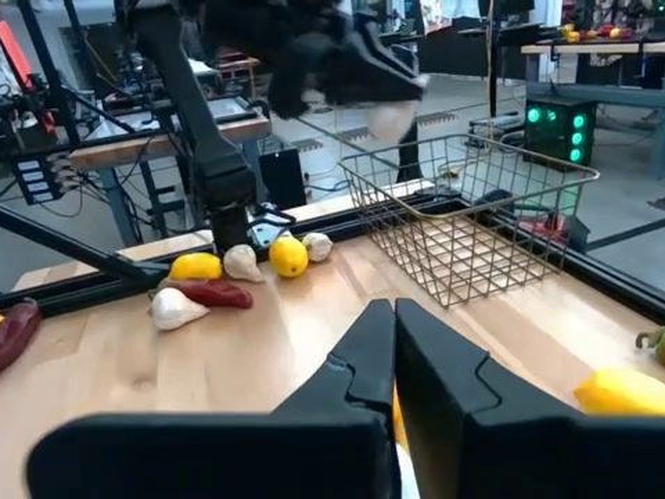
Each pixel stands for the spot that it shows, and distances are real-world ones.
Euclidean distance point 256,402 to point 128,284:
32 centimeters
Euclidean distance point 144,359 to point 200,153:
28 centimeters
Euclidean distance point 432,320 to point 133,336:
53 centimeters
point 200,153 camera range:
61 centimeters
